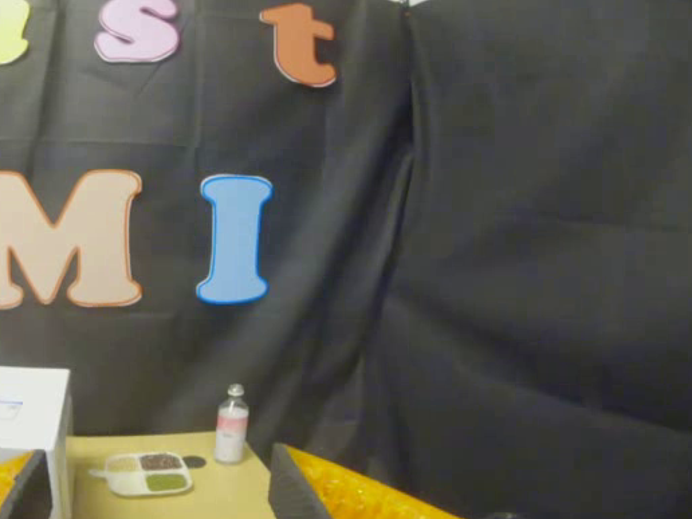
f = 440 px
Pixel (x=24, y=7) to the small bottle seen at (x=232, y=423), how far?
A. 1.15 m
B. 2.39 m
A

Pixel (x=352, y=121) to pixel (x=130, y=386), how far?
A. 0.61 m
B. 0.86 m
B

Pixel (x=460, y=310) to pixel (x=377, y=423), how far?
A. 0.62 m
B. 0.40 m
B

